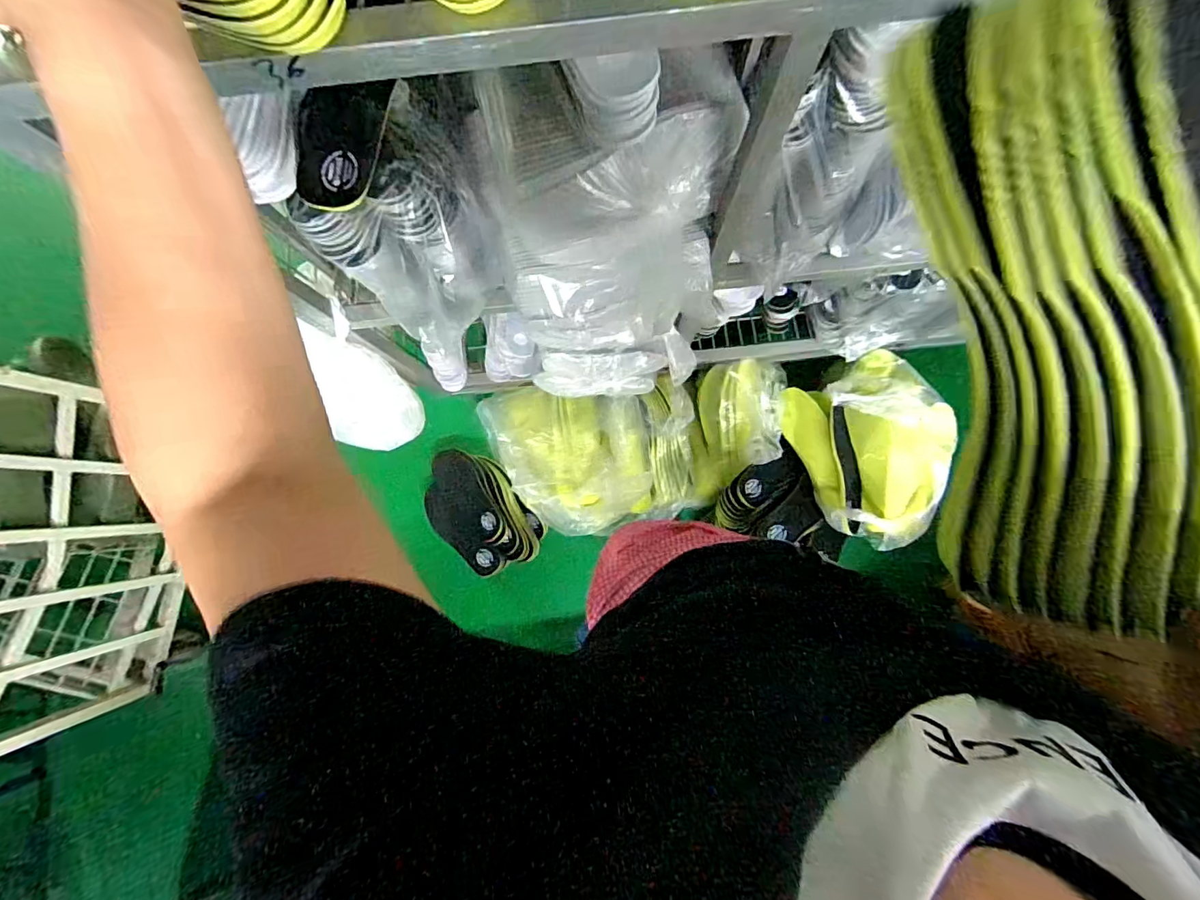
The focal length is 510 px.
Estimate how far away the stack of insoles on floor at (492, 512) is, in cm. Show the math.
Opposite edges: (443, 448), (526, 562)
Physical size ≈ 33.8 cm
Size in the image = √((526 - 443)² + (562 - 448)²) = 141 px
Distance = focal length × physical size / size in the image = 510 × 33.8 / 141 = 122.3 cm
